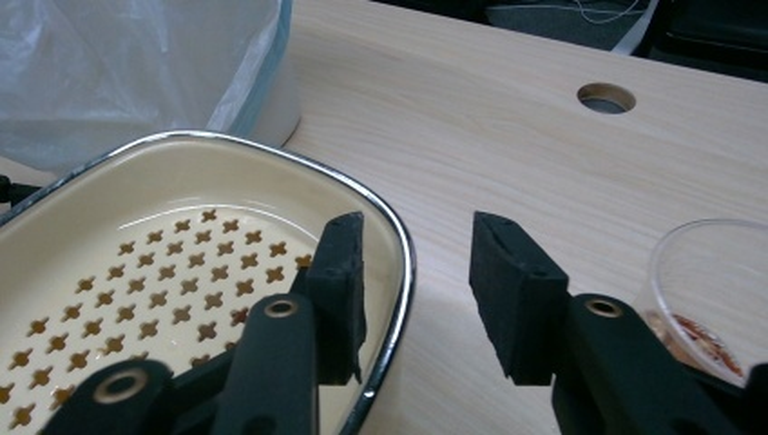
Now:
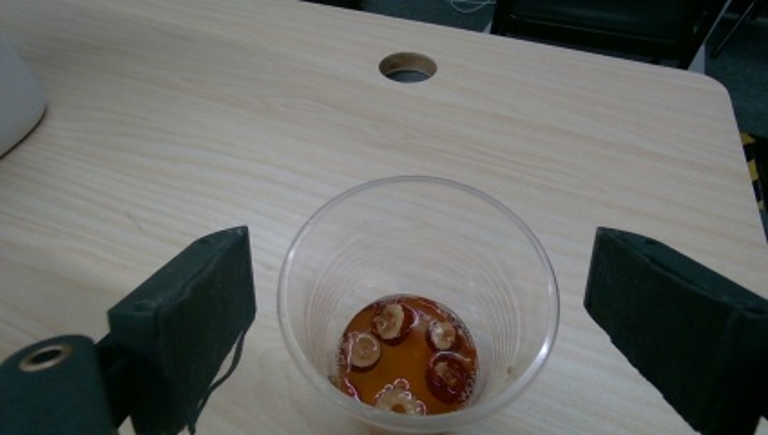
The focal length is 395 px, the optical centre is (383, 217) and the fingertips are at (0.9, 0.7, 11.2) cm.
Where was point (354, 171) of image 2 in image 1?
[569, 193]
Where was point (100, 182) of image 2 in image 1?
[357, 179]
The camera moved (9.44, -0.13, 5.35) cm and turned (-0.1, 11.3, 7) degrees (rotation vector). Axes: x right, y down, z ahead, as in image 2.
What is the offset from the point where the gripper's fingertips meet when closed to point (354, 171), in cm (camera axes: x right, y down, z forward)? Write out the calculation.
In image 1: (569, 193)
Lens distortion: small
With the camera's turn undone = (569, 193) rotated by (0.1, -11.3, -7) degrees = (477, 178)
Shift in x = 477 − 354 = 123 px
Pixels from centre = 477 − 383 = 94 px
Depth = (focal length × move right − pixels from centre × move ahead) / shift = (395 × 9.44 − 94 × 5.35) / 123 = (3728.8 − 502.9) / 123 = 3225.9 / 123 = 26.2 cm
Right of the camera = (x − centre x) × depth / focal length = (354 − 383) × 26.2 / 395 = -1.9 cm
Down from the camera = (y − centre y) × depth / focal length = (171 − 217) × 26.2 / 395 = -3.1 cm
From the fingertips = (right, down, depth) − fingertips = (-1.9, -3.1, 26.2) − (0.9, 0.7, 11.2) = (-2.8, -3.8, 15.0) cm
Between the fingers? no
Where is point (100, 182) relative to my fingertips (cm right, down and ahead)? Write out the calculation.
In image 1: (357, 179)
Lens distortion: small
With the camera's turn undone = (357, 179) rotated by (0.1, -11.3, -7) degrees = (272, 185)
Shift in x = 272 − 100 = 172 px
Pixels from centre = 272 − 383 = -111 px
Depth = (focal length × move right − pixels from centre × move ahead) / shift = (395 × 9.44 − (-111) × 5.35) / 172 = (3728.8 − (-593.85)) / 172 = 4322.65 / 172 = 25.1 cm
Right of the camera ≈ -18.2 cm
Down from the camera ≈ -2.2 cm
From the fingertips = (right, down, depth) − fingertips = (-18.2, -2.2, 25.1) − (0.9, 0.7, 11.2) = (-19.1, -2.9, 13.9) cm
Between the fingers? no
